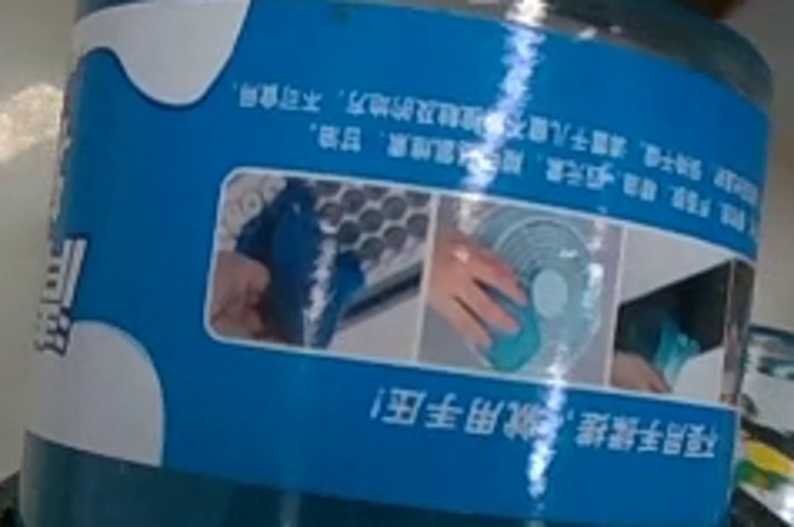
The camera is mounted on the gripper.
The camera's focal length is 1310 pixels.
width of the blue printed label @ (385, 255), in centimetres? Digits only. 3.5
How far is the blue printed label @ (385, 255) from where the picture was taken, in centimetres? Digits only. 9.4
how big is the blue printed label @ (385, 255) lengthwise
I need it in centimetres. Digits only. 5.8
